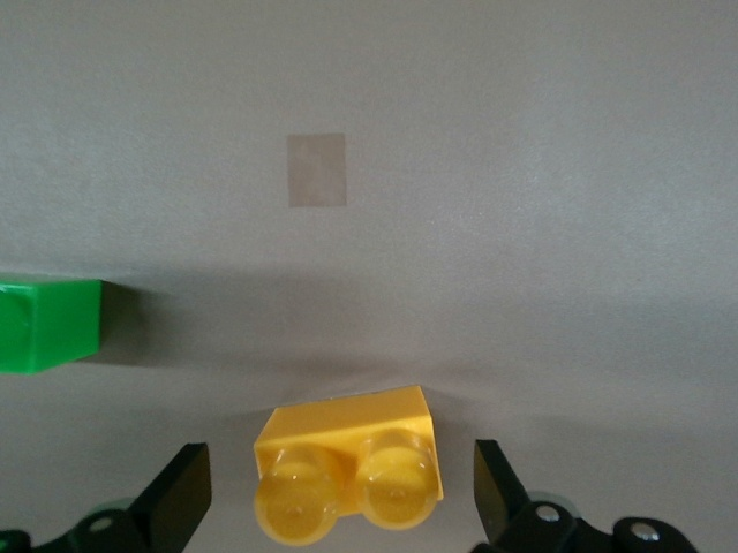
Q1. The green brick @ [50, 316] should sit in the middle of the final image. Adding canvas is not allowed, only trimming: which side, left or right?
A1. right

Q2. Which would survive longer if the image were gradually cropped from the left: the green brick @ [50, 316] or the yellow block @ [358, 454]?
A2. the yellow block

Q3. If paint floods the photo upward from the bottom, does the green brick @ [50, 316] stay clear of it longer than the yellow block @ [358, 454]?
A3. yes

